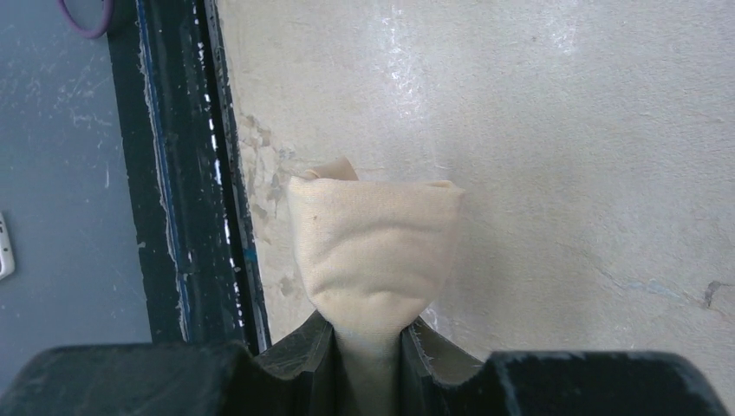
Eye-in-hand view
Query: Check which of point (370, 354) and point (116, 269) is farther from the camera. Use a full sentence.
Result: Between point (116, 269) and point (370, 354), the one that lies farther from the camera is point (116, 269).
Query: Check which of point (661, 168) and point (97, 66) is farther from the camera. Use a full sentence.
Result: Between point (97, 66) and point (661, 168), the one that lies farther from the camera is point (97, 66).
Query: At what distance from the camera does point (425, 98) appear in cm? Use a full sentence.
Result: Seen from the camera, point (425, 98) lies at a depth of 20.9 centimeters.
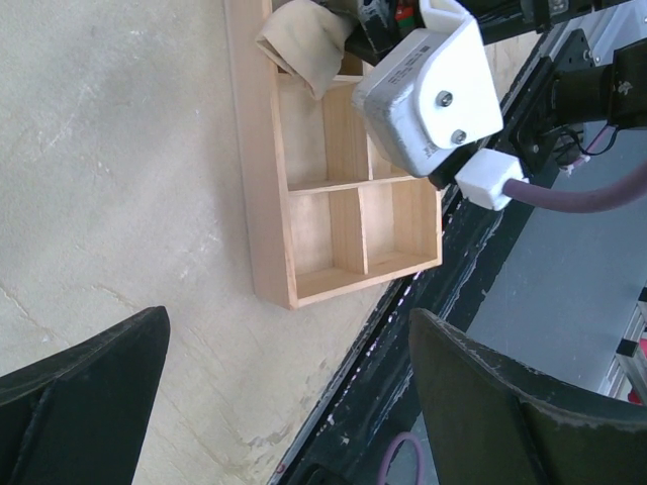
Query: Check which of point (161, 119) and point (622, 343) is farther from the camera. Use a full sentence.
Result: Between point (622, 343) and point (161, 119), the one that lies farther from the camera is point (622, 343).
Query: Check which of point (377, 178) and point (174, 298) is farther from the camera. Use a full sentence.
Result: Between point (174, 298) and point (377, 178), the one that lies farther from the camera is point (377, 178).
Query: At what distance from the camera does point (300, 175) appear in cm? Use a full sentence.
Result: Seen from the camera, point (300, 175) lies at a depth of 35.4 centimeters.
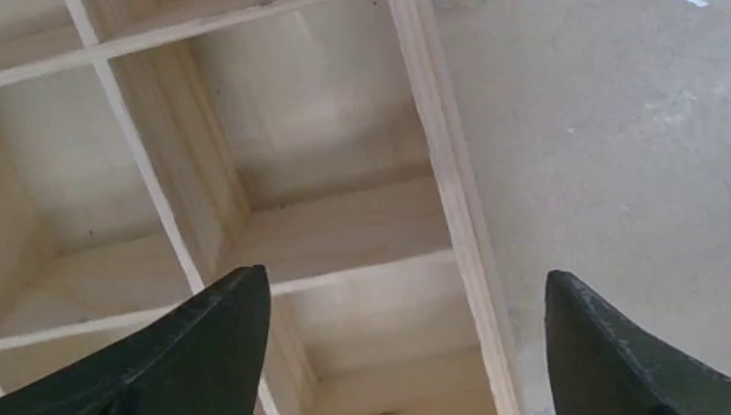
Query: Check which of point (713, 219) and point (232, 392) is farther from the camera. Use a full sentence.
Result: Between point (232, 392) and point (713, 219), the one that lies farther from the camera is point (713, 219).
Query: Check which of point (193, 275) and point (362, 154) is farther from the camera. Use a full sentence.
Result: Between point (362, 154) and point (193, 275), the one that lies farther from the camera is point (362, 154).
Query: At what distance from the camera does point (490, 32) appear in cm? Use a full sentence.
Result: Seen from the camera, point (490, 32) lies at a depth of 22.0 centimeters.
